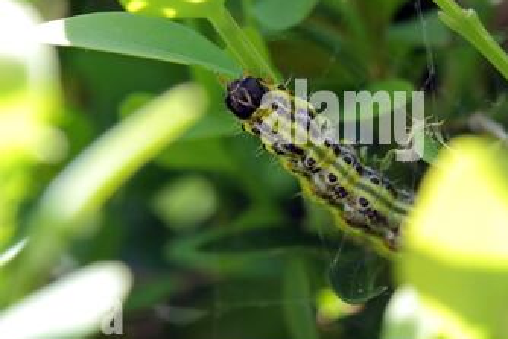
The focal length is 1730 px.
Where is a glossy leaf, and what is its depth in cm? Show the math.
Location: (139, 40)
Edge pixels: (41, 25), (239, 67)
Apparent size = √((239 − 41)² + (67 − 25)²) = 202 px
True size ≈ 1.4 cm
Depth = focal length × true size / apparent size = 1730 × 1.4 / 202 = 12.0 cm
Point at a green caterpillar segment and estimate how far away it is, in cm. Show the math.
Location: (320, 160)
Edge pixels: (233, 81), (399, 231)
Apparent size = √((399 − 233)² + (231 − 81)²) = 224 px
True size ≈ 2.0 cm
Depth = focal length × true size / apparent size = 1730 × 2.0 / 224 = 15.4 cm
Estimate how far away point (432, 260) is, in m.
0.08
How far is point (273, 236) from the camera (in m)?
0.17
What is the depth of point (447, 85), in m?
0.18
